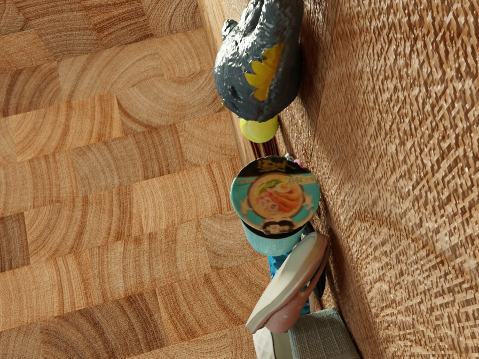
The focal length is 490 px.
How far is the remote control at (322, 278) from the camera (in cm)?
74.0
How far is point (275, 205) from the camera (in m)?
0.60
